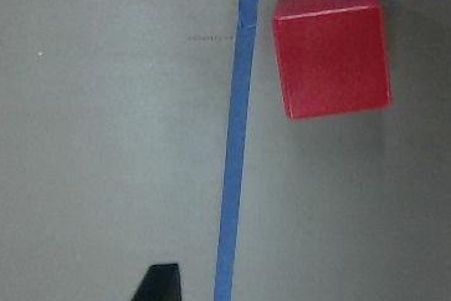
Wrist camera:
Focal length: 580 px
**Ignoring left-right and up-down, how far ahead of the fingers along the gripper's pointing direction is the red block? Tell me briefly.**
Roughly 10.3 cm ahead of the tips.

**How far should you strafe to line up with the red block? Tell me briefly.**
Approximately 0.5 cm to the left.

**quick one: wrist camera frame, up or down for the fingers to point at the red block
Tell me briefly.**
Up, as the camera sees it.

